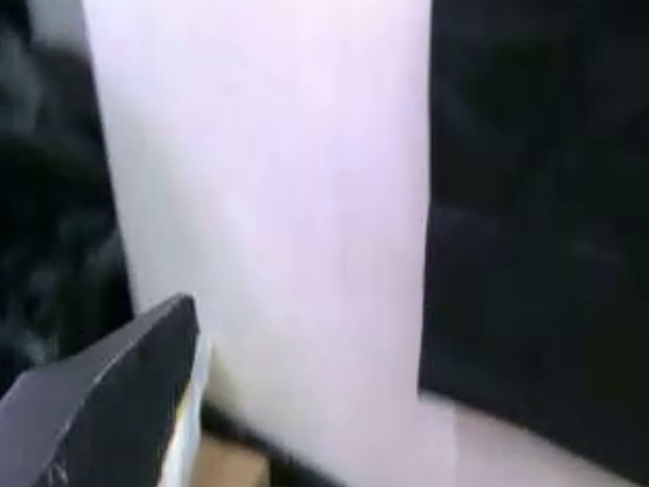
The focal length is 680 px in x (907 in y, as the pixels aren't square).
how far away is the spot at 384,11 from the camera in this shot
About 495 mm.
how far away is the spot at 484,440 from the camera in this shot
About 537 mm.
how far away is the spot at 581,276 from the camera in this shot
About 407 mm.
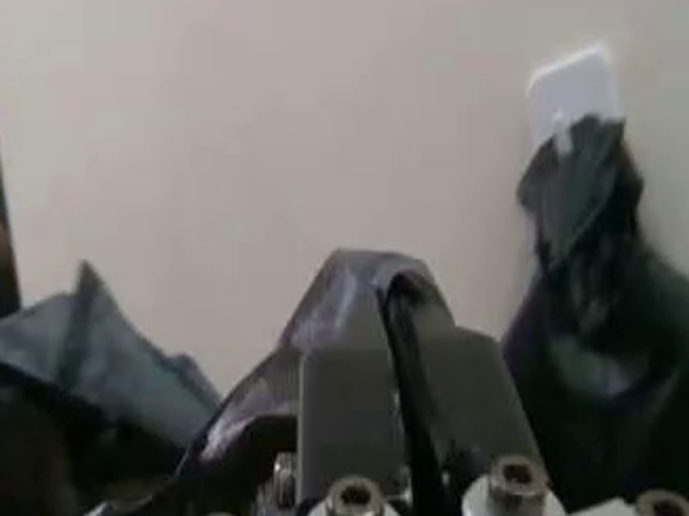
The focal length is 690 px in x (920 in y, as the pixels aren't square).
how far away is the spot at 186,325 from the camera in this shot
About 604 mm.
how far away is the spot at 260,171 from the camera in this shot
About 548 mm.
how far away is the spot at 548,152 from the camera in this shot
About 408 mm.
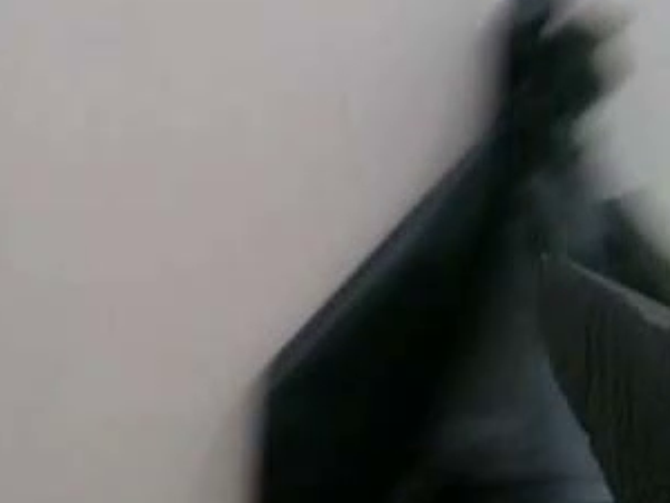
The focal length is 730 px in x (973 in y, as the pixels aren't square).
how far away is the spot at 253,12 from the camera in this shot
About 378 mm.
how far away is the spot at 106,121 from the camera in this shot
About 358 mm.
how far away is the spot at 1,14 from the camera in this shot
About 334 mm.
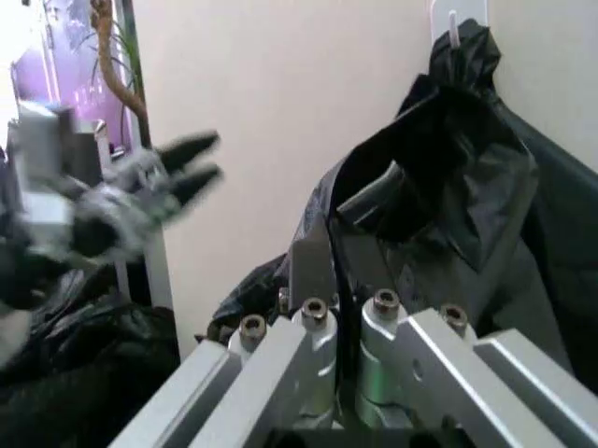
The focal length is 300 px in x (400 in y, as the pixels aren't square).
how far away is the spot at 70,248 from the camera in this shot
About 243 mm.
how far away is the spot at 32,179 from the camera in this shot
About 229 mm.
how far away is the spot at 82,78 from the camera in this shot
About 1425 mm.
